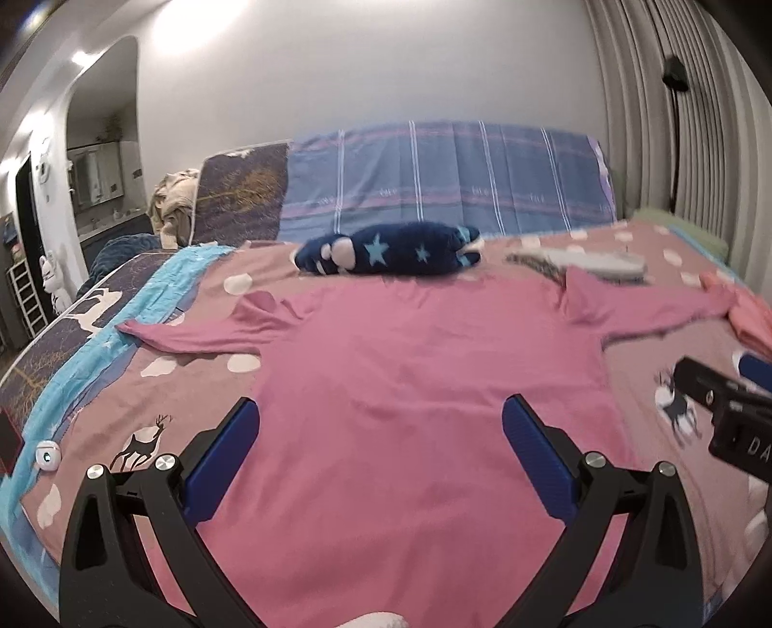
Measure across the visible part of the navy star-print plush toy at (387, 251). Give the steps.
Actual size ≈ 9.1 cm
Endpoints: (387, 224), (387, 273)
Size in pixels = 273 - 224 = 49 px
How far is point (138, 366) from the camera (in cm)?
37.1
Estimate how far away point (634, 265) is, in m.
0.406
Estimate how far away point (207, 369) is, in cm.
34.8
